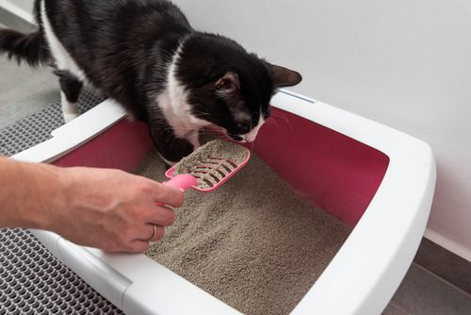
the litter scoop near (208, 166) observed depth (centimeters): 75
